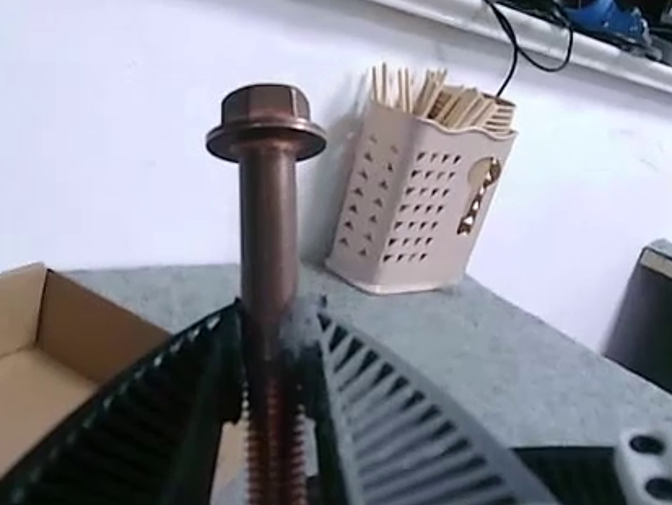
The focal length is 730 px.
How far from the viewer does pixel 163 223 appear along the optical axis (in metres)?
0.55

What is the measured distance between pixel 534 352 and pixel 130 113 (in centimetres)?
37.2

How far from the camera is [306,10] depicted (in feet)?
1.80

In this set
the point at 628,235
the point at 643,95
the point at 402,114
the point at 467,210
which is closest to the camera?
the point at 402,114

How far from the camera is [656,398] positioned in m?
0.60

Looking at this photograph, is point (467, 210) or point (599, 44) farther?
point (599, 44)

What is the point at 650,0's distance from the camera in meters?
1.04

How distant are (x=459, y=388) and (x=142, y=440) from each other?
44.2 centimetres

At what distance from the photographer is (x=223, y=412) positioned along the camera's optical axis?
0.382ft

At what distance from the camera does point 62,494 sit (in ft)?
0.28

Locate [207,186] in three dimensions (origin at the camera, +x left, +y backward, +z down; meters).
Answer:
(0.099, -0.559, -0.051)

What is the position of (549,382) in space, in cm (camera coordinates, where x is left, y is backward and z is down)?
(-16.0, -57.2, 9.7)

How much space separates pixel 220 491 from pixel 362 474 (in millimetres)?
276

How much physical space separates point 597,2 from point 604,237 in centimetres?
34.0

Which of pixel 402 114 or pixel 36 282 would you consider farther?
pixel 402 114

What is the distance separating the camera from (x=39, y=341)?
404mm

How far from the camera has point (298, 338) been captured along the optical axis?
117mm

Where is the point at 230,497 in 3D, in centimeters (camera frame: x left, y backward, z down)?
(4.9, -34.4, 11.3)

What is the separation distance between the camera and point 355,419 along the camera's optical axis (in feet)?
0.31

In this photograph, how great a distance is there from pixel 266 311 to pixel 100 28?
39.0 cm

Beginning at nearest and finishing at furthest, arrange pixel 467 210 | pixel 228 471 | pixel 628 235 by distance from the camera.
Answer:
pixel 228 471
pixel 467 210
pixel 628 235

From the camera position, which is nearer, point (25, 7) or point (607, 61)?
point (25, 7)

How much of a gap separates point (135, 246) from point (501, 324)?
1.060 ft
